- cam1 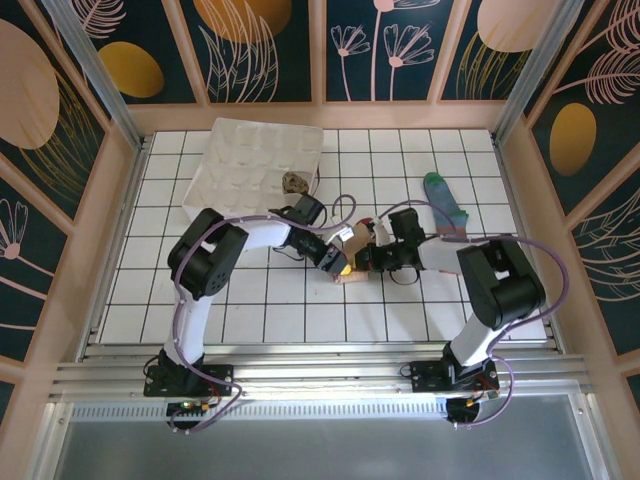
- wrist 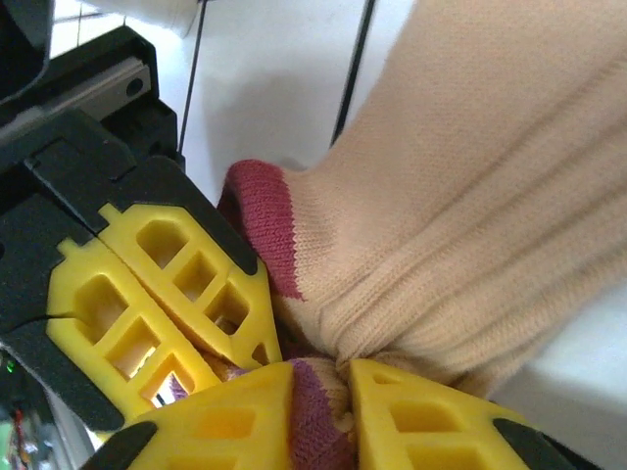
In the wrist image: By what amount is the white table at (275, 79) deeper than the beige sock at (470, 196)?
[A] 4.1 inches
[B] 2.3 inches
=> [B]
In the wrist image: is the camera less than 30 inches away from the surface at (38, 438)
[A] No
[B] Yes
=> [B]
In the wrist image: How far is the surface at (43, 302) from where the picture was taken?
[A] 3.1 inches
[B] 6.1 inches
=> [A]
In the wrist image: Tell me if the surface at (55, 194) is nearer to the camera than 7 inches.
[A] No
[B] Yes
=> [B]
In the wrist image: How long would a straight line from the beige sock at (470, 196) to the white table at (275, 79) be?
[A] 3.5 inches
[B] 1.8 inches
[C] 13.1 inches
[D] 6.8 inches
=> [A]
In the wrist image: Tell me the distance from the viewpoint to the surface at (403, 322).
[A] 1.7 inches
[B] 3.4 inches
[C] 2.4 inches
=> [B]
